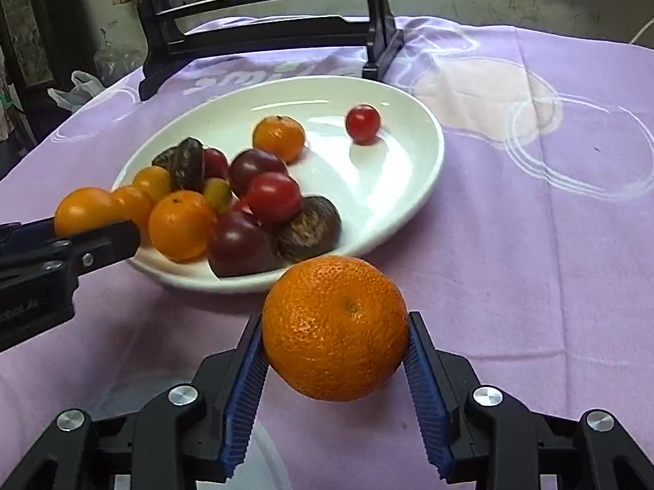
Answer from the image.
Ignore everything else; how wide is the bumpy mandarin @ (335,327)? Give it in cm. 4 cm.
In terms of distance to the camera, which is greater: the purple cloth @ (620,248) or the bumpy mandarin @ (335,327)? The purple cloth.
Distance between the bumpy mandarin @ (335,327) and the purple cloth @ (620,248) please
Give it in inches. 8 in.
